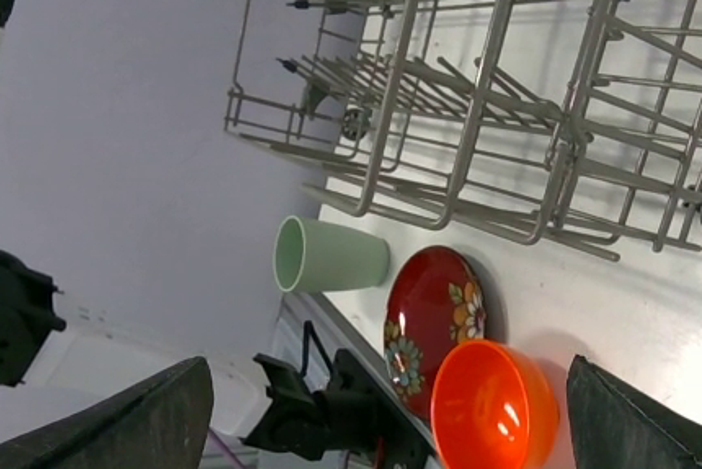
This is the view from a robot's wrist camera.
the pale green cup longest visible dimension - 4.8in
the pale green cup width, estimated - 2.6in
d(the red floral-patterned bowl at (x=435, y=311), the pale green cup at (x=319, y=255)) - 5.1in
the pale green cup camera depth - 24.9in
